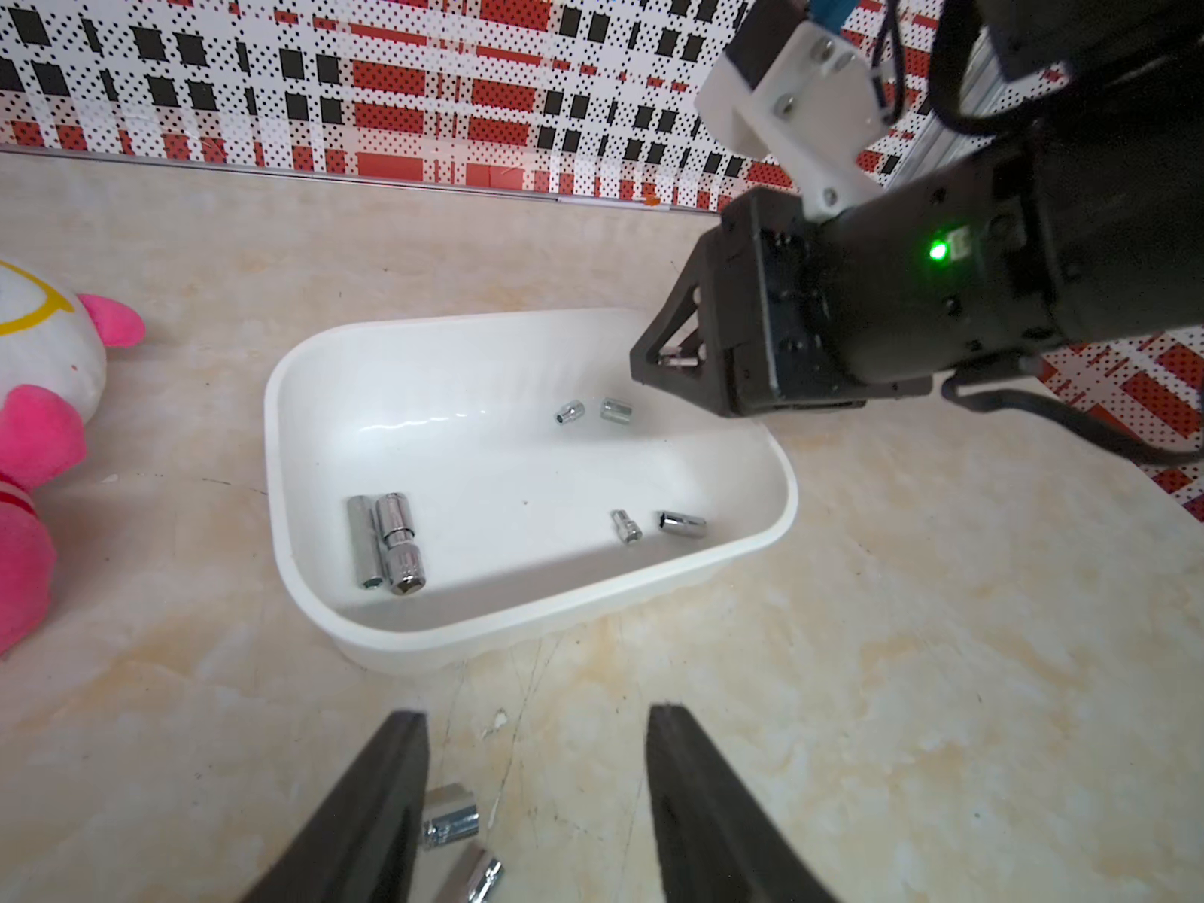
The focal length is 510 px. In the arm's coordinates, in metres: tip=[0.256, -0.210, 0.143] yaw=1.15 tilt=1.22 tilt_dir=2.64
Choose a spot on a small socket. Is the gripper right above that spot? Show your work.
Small socket: at (629, 531)
Where the gripper would land: (462, 836)
Offset right in the picture ≈ 0.082 m
Offset up in the picture ≈ 0.134 m
Picture right, in the arm's axes = (cos(yaw), sin(yaw)) = (cos(1.15), sin(1.15)) = (0.408, 0.913)
Picture up, in the arm's axes = (-sin(yaw), cos(yaw)) = (-0.913, 0.408)
Move = offset right × picture right + offset up × picture up = 0.082 × (0.408, 0.913) + 0.134 × (-0.913, 0.408) = (-0.089, 0.130) m
Goal = tip + move = (0.256, -0.210) + (-0.089, 0.130) = (0.167, -0.080) m
Length of the move = √((-0.089)² + 0.130²) = 0.158 m
Lined up (within 0.02 m)? 0.158 ≥ 0.02, so no
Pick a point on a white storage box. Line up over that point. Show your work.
White storage box: at (414, 405)
Where the gripper would land: (462, 836)
Offset right in the picture ≈ -0.048 m
Offset up in the picture ≈ 0.193 m
Picture right, in the arm's axes = (cos(yaw), sin(yaw)) = (cos(1.15), sin(1.15)) = (0.408, 0.913)
Picture up, in the arm's axes = (-sin(yaw), cos(yaw)) = (-0.913, 0.408)
Move = offset right × picture right + offset up × picture up = -0.048 × (0.408, 0.913) + 0.193 × (-0.913, 0.408) = (-0.196, 0.035) m
Goal = tip + move = (0.256, -0.210) + (-0.196, 0.035) = (0.060, -0.175) m
Length of the move = √((-0.196)² + 0.035²) = 0.199 m
Already lined up (within 0.02 m)? 0.199 ≥ 0.02, so no
